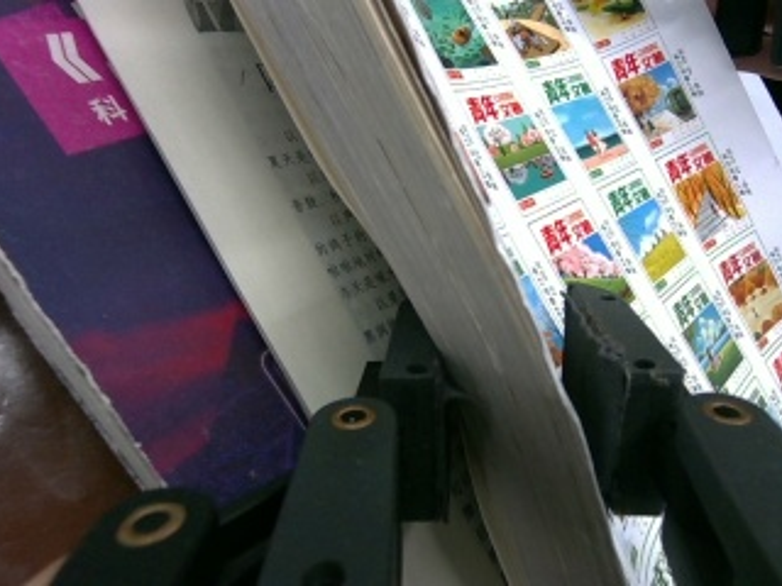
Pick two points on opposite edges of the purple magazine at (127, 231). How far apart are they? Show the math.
True size ≈ 2.9 cm
Opposite edges: (28, 287), (184, 200)
Size in pixels = sqrt((184 - 28)^2 + (287 - 200)^2) = 179 px
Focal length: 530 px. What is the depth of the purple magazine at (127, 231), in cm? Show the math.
Distance from the camera = focal length * true size / size in pixels = 530 * 2.9 / 179 = 8.6 cm
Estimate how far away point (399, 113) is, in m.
0.080
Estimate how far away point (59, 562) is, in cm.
8.5
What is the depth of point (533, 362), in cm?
8.0
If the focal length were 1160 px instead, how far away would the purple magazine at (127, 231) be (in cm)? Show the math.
Distance from the camera = focal length * true size / size in pixels = 1160 * 2.9 / 179 = 18.8 cm
